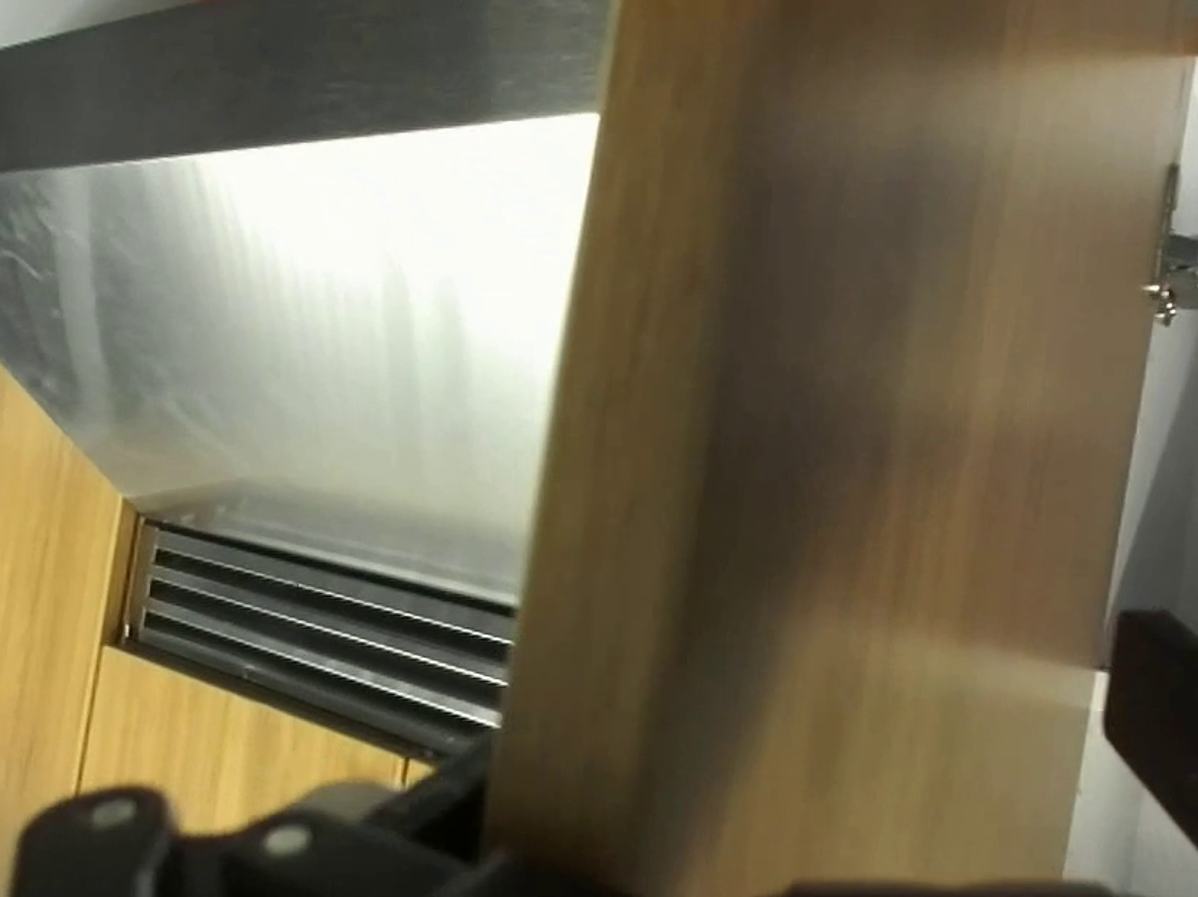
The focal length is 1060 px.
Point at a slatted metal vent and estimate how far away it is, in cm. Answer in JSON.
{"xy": [371, 654], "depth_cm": 84.1}
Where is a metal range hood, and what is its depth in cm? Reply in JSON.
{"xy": [231, 199], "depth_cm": 51.5}
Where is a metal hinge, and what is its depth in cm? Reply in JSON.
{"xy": [1179, 281], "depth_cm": 50.5}
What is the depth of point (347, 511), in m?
0.79
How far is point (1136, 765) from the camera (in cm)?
15.1
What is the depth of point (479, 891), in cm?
9.5
